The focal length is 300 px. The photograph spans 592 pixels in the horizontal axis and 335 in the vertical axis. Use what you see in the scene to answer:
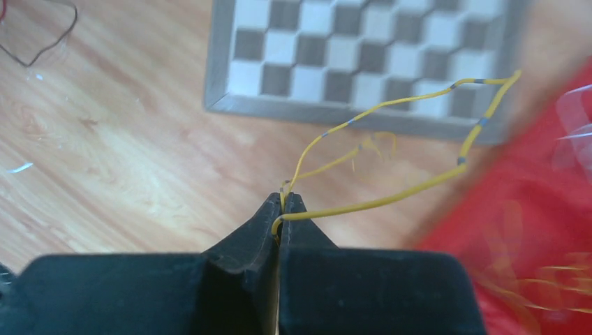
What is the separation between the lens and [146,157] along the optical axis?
12.94 inches

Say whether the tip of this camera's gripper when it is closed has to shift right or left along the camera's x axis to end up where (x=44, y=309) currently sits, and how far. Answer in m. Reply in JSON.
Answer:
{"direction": "left", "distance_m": 0.020}

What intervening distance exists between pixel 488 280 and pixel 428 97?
204 millimetres

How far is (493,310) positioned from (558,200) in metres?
0.103

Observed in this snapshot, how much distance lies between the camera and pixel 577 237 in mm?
285

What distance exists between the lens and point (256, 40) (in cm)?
28.5

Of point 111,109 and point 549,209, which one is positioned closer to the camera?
point 549,209

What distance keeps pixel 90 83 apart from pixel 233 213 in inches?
8.35

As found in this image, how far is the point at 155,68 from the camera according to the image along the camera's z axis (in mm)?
319

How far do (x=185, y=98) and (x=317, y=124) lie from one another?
5.73 inches

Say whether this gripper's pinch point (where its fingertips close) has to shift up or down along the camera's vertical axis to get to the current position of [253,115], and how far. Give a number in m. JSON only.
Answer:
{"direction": "up", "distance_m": 0.067}

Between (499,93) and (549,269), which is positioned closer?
(499,93)

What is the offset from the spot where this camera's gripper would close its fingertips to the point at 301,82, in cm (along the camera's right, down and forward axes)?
(1.4, -9.7, 13.6)

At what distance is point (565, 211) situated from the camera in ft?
0.827

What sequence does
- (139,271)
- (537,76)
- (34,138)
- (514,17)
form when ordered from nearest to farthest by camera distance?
(139,271) → (514,17) → (537,76) → (34,138)

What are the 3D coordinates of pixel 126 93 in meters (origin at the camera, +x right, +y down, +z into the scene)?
(-0.181, -0.078, 0.324)

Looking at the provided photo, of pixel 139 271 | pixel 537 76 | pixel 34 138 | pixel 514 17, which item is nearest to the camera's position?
pixel 139 271

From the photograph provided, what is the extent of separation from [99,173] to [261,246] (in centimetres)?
32.7

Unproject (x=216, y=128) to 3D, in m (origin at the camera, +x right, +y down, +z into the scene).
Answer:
(-0.082, -0.040, 0.321)

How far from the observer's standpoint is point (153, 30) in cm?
31.6

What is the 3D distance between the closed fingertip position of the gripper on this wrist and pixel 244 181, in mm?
180

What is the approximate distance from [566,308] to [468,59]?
0.274 m

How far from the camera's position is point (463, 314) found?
30 mm

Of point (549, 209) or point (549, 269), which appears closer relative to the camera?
point (549, 209)

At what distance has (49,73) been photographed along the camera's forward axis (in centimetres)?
32.7

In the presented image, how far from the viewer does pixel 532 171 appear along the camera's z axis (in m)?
0.252

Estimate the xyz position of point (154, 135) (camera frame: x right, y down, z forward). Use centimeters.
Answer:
(-15.1, -3.3, 32.6)
